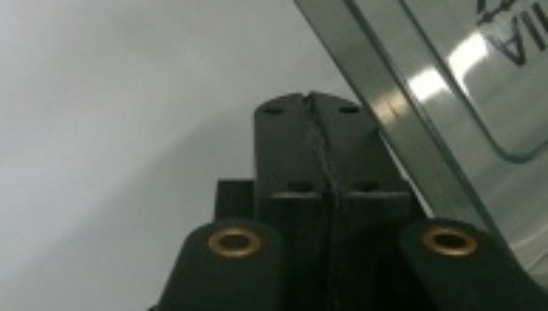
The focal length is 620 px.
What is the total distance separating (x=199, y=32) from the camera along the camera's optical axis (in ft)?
0.414

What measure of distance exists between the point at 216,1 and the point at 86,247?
2.23 inches

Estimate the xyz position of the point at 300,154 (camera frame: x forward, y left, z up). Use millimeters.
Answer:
(95, -4, 0)

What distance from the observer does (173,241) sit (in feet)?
0.366

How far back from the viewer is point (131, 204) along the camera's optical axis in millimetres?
113

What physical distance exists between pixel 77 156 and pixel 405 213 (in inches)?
2.50

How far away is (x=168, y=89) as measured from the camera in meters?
0.121

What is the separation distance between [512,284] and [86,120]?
82 millimetres

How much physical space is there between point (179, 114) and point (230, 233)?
0.154 feet

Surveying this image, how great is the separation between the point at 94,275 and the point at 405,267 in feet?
0.195

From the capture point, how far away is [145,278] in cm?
10.9

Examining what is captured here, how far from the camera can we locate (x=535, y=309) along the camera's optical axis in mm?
65

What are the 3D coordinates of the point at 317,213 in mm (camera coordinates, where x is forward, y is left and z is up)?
(84, -6, -8)

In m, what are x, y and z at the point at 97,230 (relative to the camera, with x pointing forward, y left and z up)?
(0.111, 0.032, -0.014)

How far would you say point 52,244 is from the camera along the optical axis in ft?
0.358

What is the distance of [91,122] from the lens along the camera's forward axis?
11.7 centimetres

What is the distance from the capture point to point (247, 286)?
6.9cm
